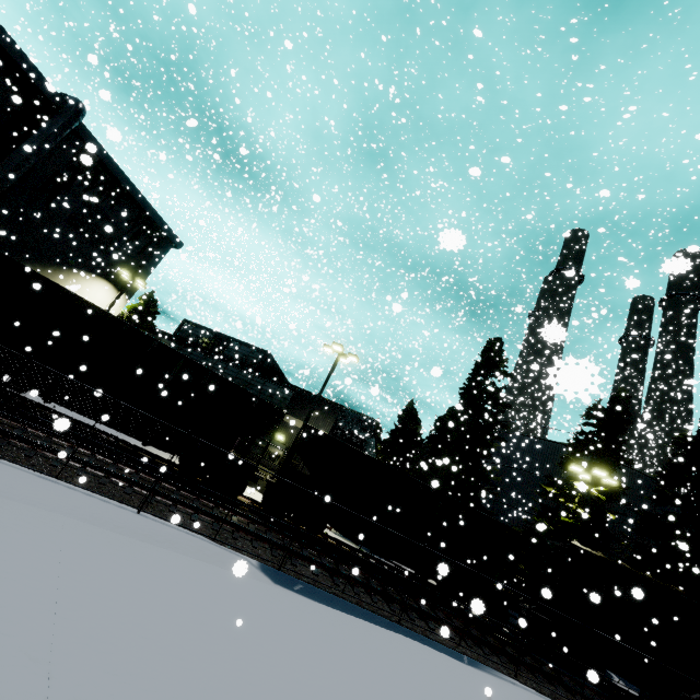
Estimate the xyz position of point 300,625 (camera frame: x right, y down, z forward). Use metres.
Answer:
(-0.94, 5.17, 6.58)

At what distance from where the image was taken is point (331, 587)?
10023 mm

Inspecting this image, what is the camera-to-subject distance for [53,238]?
24.7 metres

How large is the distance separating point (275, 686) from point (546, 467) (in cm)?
2994

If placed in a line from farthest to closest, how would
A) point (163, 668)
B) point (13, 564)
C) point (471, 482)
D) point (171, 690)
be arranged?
point (471, 482) → point (13, 564) → point (163, 668) → point (171, 690)

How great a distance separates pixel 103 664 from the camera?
3502 millimetres

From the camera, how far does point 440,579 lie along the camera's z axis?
48.8ft

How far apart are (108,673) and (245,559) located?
21.2ft

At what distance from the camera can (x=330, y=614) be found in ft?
25.9

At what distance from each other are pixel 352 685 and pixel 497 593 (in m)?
13.6

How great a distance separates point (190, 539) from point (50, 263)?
26.3 metres

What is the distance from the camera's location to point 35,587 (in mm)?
4074

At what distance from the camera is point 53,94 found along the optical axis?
21531 mm

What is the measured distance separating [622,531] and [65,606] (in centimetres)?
3312

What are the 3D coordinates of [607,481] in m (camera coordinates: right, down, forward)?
(15.66, 8.01, 21.28)

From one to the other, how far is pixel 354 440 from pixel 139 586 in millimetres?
27977

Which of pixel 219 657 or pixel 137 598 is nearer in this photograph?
pixel 219 657

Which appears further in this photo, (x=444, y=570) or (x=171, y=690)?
(x=444, y=570)

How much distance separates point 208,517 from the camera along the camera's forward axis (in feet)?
33.8

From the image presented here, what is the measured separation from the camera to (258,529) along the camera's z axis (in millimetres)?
12609

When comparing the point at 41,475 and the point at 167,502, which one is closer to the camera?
the point at 41,475

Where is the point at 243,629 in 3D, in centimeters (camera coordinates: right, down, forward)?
(-165, 434, 543)

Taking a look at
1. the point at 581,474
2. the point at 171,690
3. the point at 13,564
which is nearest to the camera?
the point at 171,690
